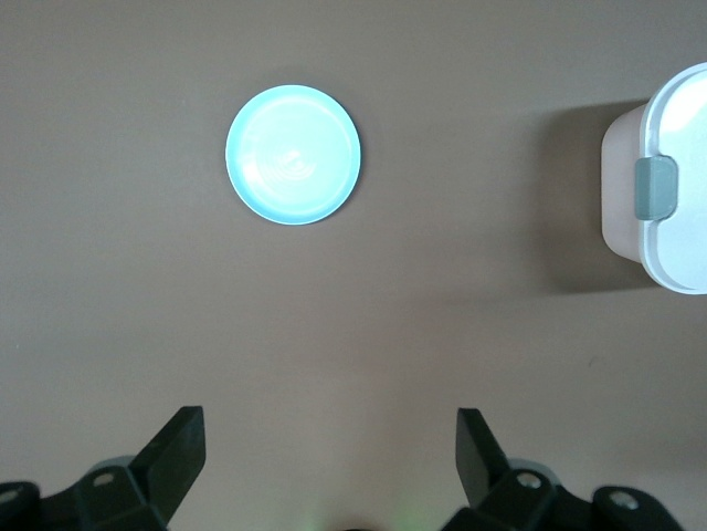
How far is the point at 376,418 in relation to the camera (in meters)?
0.662

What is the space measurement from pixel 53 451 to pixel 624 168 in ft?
3.057

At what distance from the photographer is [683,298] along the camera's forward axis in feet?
2.012

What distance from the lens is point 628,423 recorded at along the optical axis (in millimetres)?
649

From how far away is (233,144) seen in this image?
1.922 ft

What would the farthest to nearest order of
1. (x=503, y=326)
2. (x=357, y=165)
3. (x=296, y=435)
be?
(x=296, y=435) → (x=503, y=326) → (x=357, y=165)

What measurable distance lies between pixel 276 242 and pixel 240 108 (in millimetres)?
192

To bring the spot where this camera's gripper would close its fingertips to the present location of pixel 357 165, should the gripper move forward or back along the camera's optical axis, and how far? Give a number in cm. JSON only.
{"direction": "forward", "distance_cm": 42.3}

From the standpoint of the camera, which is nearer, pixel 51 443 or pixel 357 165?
pixel 357 165

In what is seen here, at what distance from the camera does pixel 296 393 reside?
0.659m

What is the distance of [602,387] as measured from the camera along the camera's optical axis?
0.641 metres

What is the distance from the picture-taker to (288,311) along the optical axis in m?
0.637

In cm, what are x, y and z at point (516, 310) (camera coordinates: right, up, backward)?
(23.3, -5.8, -62.5)

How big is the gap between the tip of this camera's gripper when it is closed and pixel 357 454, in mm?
557

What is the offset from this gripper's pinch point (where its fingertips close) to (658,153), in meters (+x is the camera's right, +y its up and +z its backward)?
(0.322, 0.183, -0.274)

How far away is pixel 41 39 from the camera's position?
58.5 cm

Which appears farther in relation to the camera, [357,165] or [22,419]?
[22,419]

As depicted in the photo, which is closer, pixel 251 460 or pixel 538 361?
pixel 538 361

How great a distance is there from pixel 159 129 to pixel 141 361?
1.141ft

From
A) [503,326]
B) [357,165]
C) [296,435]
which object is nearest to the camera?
[357,165]

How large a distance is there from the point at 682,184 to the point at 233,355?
0.608 metres

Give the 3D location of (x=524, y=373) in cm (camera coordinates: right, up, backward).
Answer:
(25.1, -15.5, -64.1)

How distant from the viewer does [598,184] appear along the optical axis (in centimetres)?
59.1

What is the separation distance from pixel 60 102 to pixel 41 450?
547 millimetres

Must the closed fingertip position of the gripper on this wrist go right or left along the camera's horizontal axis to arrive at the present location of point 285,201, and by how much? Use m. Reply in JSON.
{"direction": "left", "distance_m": 0.091}

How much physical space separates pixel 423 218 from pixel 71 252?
524mm

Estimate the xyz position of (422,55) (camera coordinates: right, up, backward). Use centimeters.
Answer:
(8.8, 28.7, -57.1)
